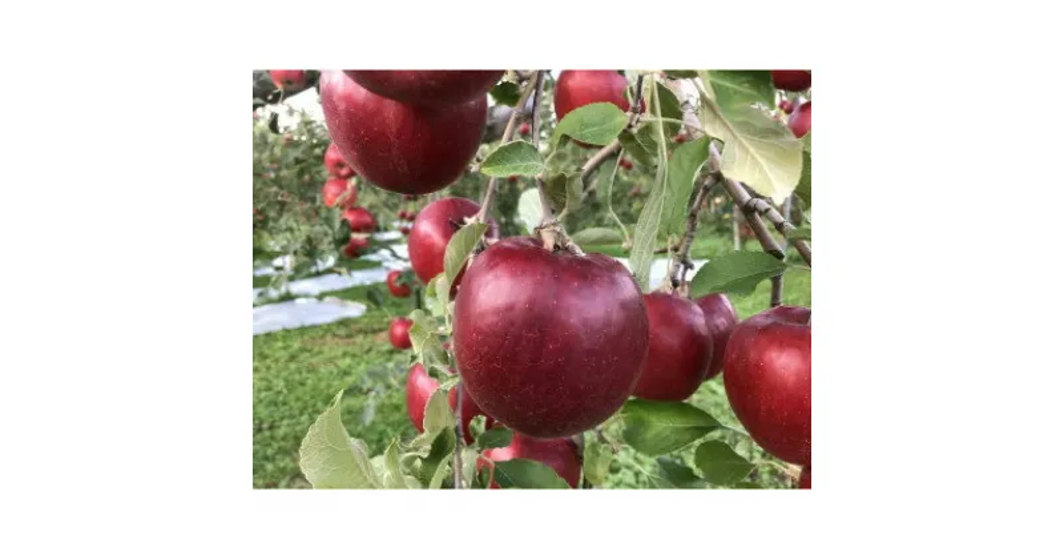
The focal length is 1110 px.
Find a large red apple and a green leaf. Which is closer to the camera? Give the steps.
Large red apple: at (549, 336), depth ≈ 46.0 cm
Green leaf: at (736, 273), depth ≈ 59.7 cm
Compare the depths: 46.0 < 59.7
Closer: large red apple
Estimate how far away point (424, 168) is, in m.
0.522
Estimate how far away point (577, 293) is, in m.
0.461
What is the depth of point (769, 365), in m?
0.548
